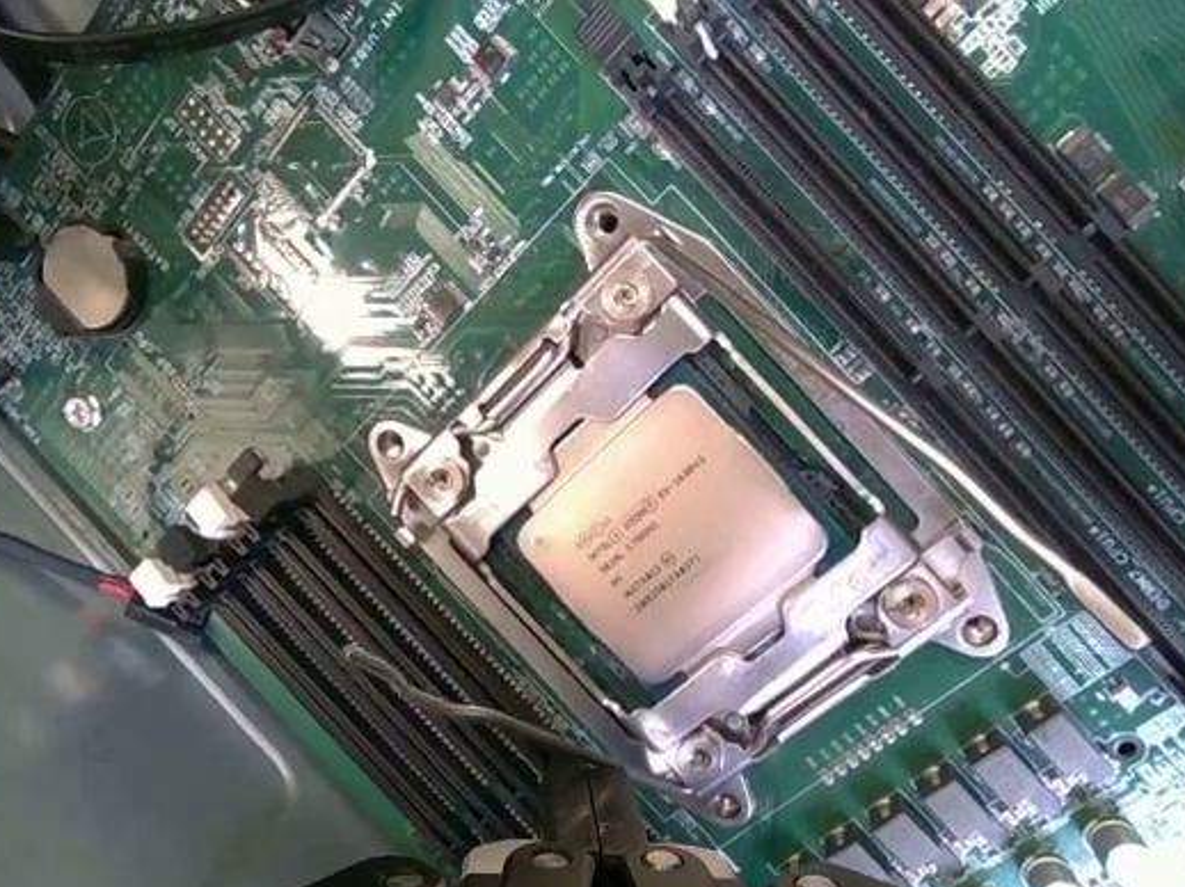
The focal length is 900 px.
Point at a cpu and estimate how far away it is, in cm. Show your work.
Position in the image: (673, 529)
Endpoints: (577, 618), (752, 443)
Span in the image = sqrt((752 - 577)**2 + (618 - 443)**2) = 247 px
Physical span ~ 4.4 cm
Distance = focal length * physical span / span in the image = 900 * 4.4 / 247 = 16.0 cm
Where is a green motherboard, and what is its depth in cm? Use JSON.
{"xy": [355, 252], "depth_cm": 16.7}
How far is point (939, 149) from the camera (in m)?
0.137
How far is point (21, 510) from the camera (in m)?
0.188
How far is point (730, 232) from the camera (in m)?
0.149
